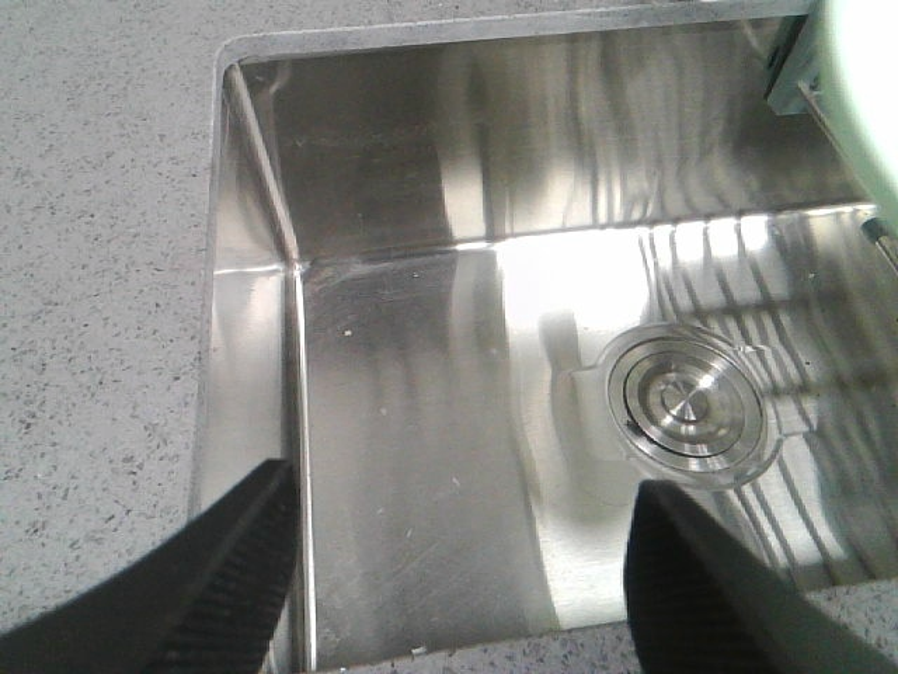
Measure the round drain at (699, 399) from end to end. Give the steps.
Real size ≈ 11.3 cm
Endpoints: (608, 394), (762, 404)
Size in the image = sqrt((762 - 608)^2 + (404 - 394)^2) = 154 px
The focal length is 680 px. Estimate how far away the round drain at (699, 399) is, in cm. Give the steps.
Distance = focal length * real size / size in the image = 680 * 11.3 / 154 = 49.9 cm
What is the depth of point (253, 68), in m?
0.40
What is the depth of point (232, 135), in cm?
39.0
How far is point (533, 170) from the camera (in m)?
0.52
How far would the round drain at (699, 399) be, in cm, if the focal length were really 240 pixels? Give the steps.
Distance = focal length * real size / size in the image = 240 * 11.3 / 154 = 17.6 cm
